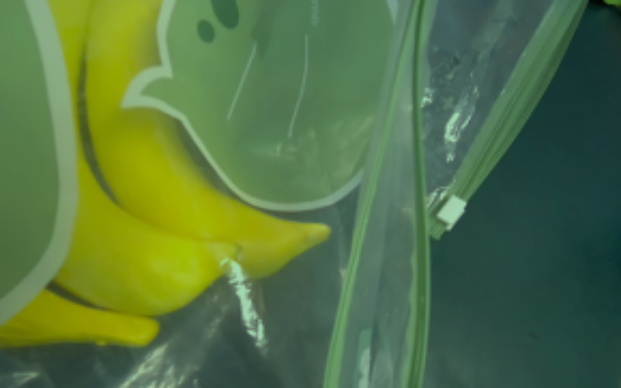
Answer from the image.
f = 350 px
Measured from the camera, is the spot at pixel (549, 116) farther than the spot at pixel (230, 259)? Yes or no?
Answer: Yes
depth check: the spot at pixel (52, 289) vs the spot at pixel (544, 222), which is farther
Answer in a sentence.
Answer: It's the spot at pixel (544, 222).
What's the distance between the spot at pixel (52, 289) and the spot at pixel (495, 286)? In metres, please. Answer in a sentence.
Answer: That's roughly 0.206 metres.
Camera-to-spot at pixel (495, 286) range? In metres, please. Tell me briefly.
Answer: 0.185 metres from the camera.
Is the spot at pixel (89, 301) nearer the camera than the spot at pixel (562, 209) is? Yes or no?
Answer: Yes
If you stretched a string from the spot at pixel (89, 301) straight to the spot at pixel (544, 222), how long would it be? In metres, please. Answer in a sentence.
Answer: That's roughly 0.247 metres.
